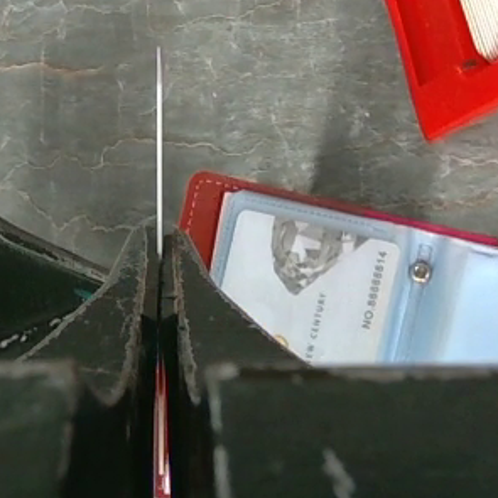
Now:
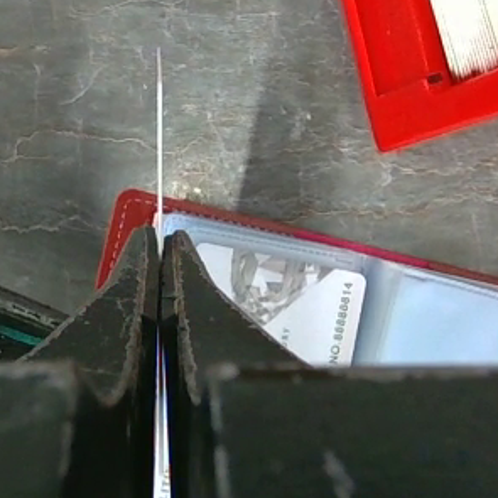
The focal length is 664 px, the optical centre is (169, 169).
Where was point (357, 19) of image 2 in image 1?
[398, 15]
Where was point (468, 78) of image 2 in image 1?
[496, 59]
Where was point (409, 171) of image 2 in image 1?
[468, 162]
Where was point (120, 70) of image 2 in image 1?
[192, 80]
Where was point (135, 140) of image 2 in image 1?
[207, 144]
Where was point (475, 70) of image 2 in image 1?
out of view
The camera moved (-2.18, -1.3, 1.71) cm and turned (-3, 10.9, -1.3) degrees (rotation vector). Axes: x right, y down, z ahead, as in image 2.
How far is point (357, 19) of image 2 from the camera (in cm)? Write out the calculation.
Match in image 1: (398, 15)
Lens distortion: small
With the camera's turn undone = (398, 15) rotated by (3, -10.9, 1.3) degrees = (269, -11)
Disparity in x = 269 - 357 = -88 px
Pixels from centre = 269 - 169 = 100 px
Depth = (focal length * move right - pixels from centre * move ahead) / disparity = (664 * (-2.18) - 100 * 1.71) / (-88) = (-1447.52 - 171) / (-88) = -1618.52 / (-88) = 18.4 cm
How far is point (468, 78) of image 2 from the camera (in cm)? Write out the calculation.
Match in image 1: (496, 59)
Lens distortion: small
With the camera's turn undone = (496, 59) rotated by (3, -10.9, 1.3) degrees = (356, 38)
Disparity in x = 356 - 468 = -112 px
Pixels from centre = 356 - 169 = 187 px
Depth = (focal length * move right - pixels from centre * move ahead) / disparity = (664 * (-2.18) - 187 * 1.71) / (-112) = (-1447.52 - 319.77) / (-112) = -1767.29 / (-112) = 15.8 cm
